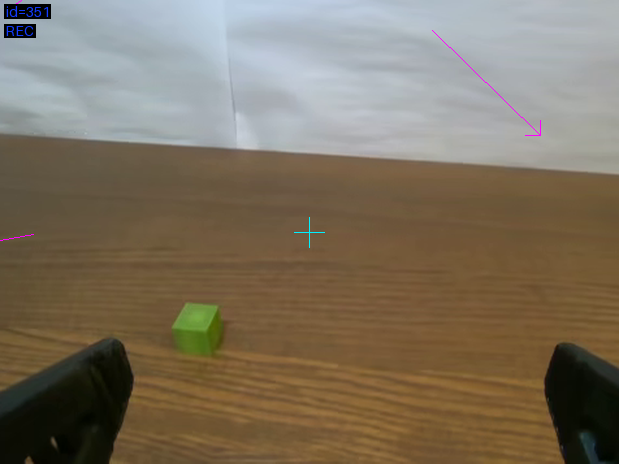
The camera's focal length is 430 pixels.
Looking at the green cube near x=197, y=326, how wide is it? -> 3.5 cm.
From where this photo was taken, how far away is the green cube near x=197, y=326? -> 30.8 cm.
